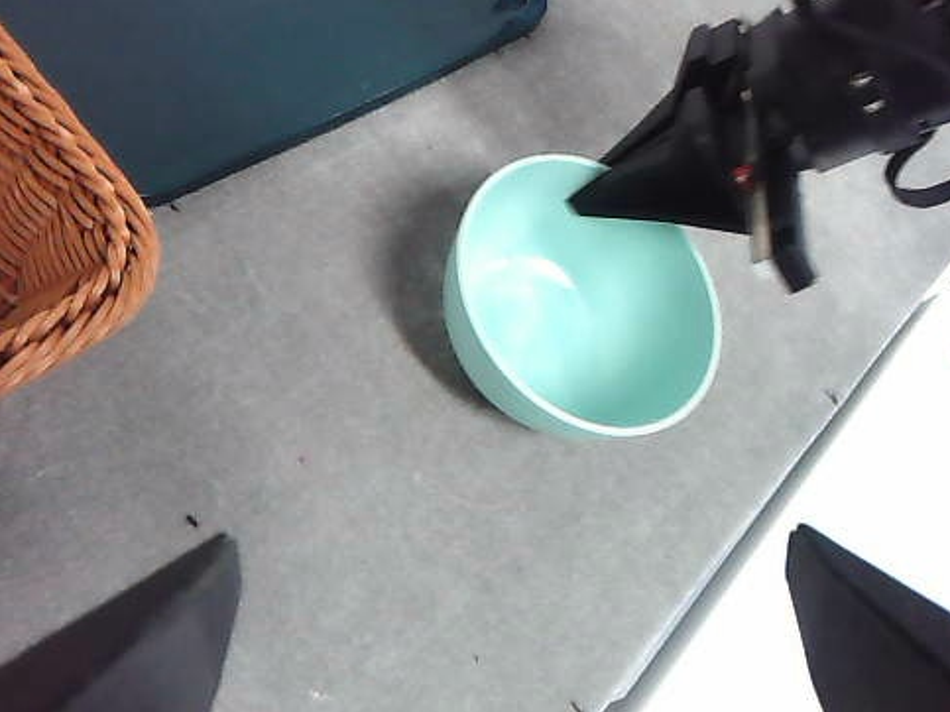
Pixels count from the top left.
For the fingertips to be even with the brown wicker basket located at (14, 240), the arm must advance 7.0 inches.
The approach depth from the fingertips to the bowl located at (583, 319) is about 10.9 inches.
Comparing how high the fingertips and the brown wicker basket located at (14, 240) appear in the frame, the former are lower.
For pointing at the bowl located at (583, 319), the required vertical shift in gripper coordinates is down.
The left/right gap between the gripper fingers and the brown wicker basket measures 6.4 inches to the left.
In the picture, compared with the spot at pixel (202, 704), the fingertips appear higher.
